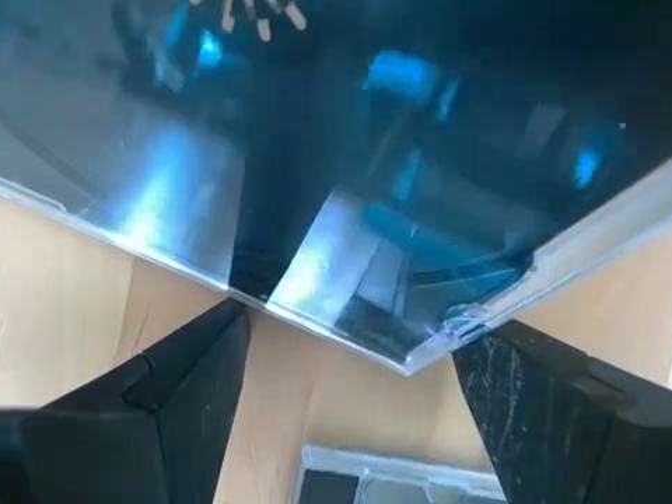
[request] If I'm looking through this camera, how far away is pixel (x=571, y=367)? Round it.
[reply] 7 centimeters
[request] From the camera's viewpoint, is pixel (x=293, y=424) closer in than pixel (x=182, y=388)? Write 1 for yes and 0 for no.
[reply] 0
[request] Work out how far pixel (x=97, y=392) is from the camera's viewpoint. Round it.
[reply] 6 centimeters
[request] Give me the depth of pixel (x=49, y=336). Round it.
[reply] 9 centimeters
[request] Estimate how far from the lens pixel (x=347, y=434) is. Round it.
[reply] 11 centimeters
